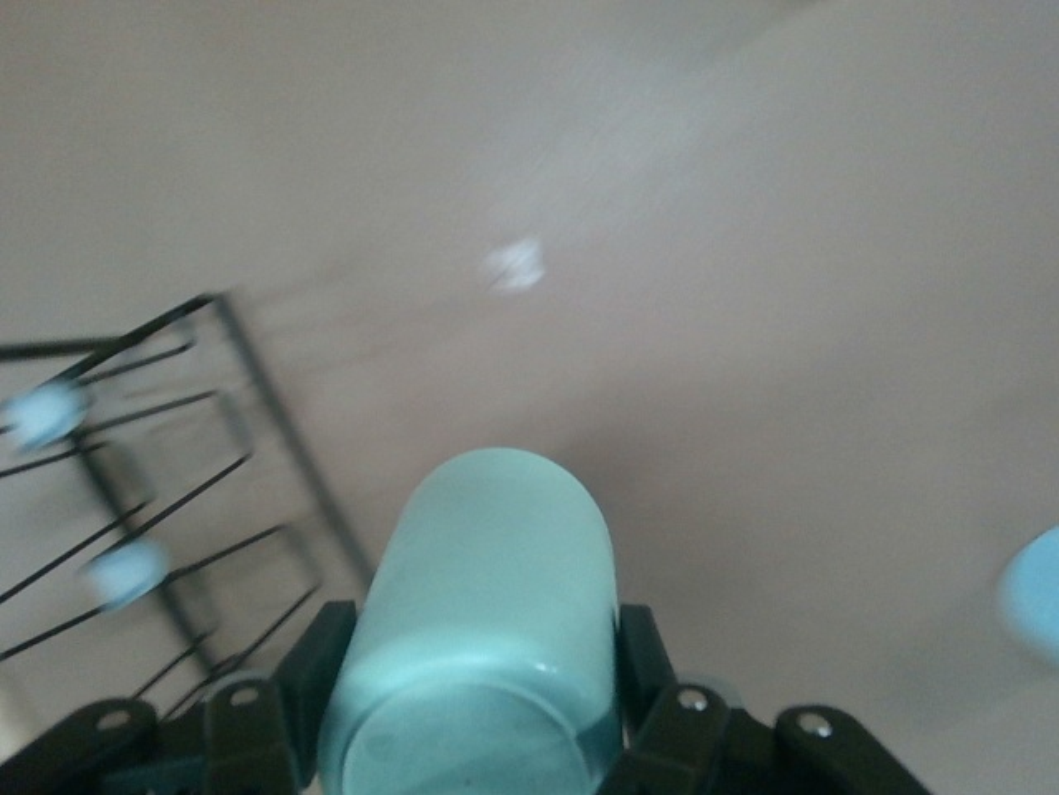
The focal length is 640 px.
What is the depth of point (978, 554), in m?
0.356
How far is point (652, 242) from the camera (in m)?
0.349
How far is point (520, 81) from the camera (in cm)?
34.2
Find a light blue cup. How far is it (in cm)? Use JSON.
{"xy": [475, 686], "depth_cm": 11.2}
